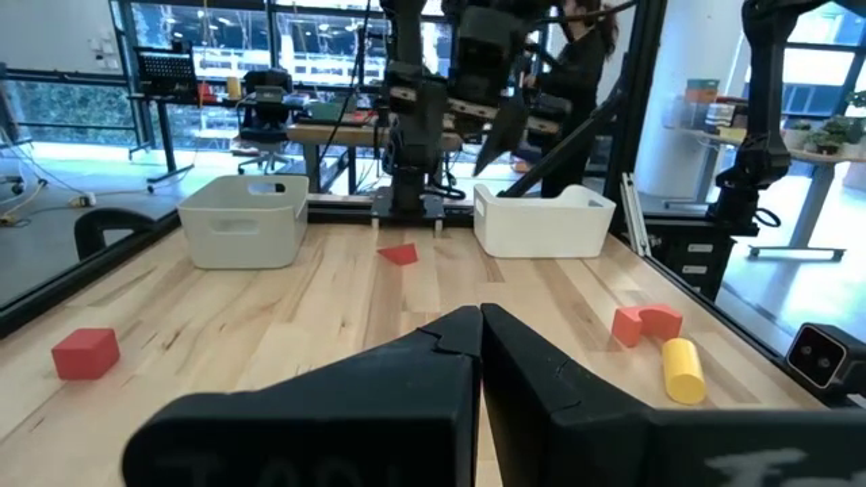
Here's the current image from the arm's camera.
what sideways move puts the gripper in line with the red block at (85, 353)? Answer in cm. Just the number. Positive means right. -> -29.2
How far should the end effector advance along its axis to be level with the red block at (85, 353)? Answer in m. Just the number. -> 0.200
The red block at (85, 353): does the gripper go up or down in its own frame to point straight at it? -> down
